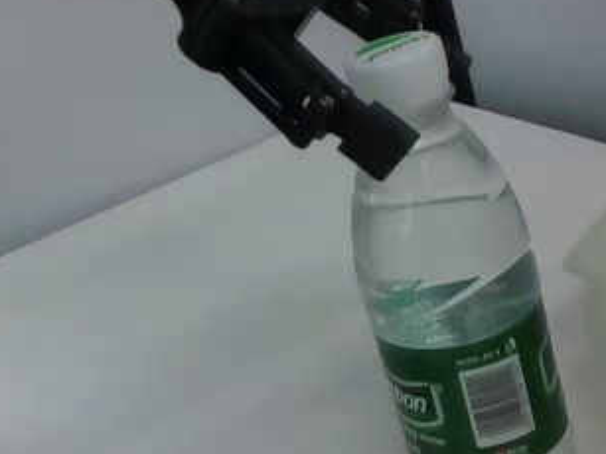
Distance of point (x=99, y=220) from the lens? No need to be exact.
Around 839 mm.

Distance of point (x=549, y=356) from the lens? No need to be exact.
Around 416 mm.

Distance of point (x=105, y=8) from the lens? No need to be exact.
Around 818 mm.

